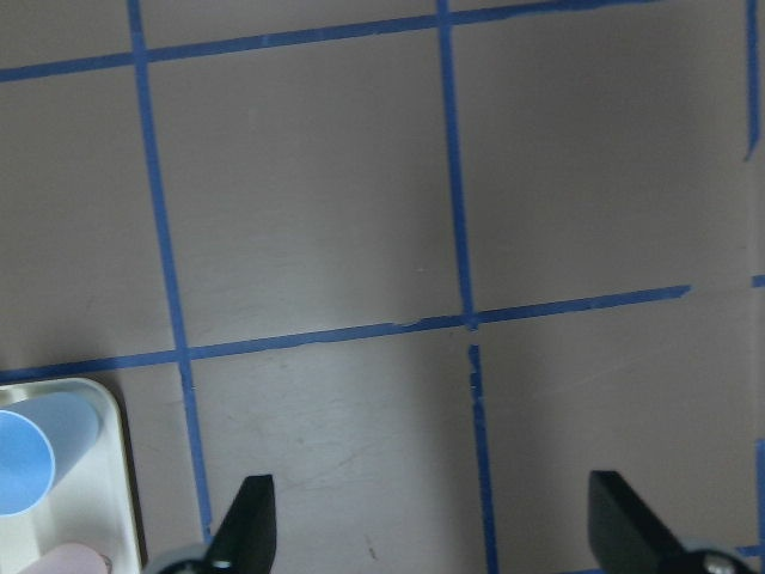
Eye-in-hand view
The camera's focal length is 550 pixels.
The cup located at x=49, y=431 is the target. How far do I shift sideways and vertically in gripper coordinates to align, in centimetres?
Left 24.9 centimeters and down 6.7 centimeters.

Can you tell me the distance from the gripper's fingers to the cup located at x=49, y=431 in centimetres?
33.8 centimeters.

